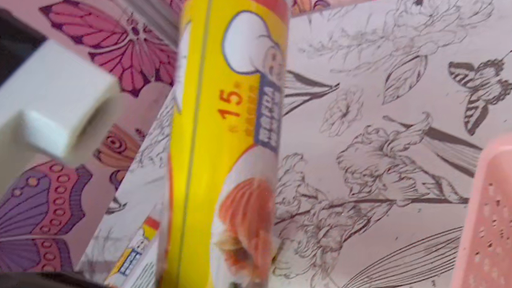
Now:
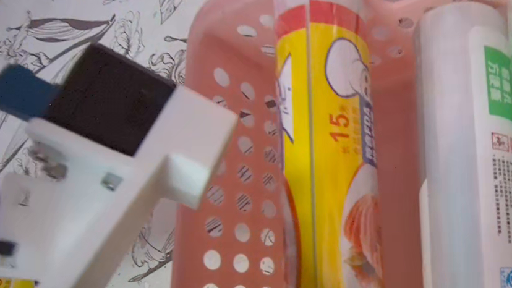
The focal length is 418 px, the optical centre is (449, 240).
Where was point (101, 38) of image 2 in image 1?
[322, 97]
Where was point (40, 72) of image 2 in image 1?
hidden
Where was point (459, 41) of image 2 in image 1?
out of view
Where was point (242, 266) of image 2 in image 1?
out of view
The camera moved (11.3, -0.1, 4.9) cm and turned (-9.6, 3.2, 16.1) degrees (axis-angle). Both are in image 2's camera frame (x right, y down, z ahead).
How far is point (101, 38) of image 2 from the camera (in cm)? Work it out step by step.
In image 1: (322, 97)
Lens distortion: small, but non-square pixels can throw off triangulation
Estimated depth ≈ 40.3 cm
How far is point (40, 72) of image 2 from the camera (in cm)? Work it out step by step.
In image 1: hidden, so can't triangulate
Estimated depth ≈ 44.5 cm
